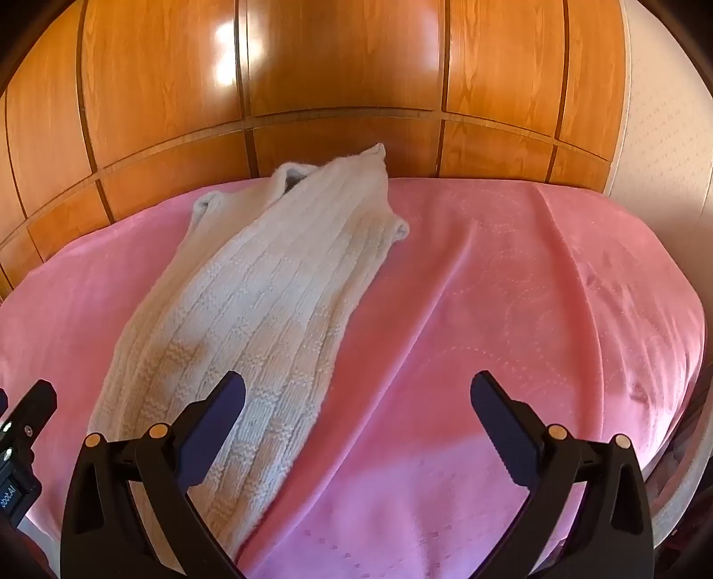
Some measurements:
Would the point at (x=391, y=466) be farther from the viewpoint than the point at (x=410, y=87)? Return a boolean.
False
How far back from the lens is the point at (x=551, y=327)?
9.3 inches
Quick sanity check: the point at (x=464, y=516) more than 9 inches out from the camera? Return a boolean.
False
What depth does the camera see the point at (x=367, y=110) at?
18.1 inches
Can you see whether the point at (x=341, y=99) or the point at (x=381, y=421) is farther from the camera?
The point at (x=341, y=99)
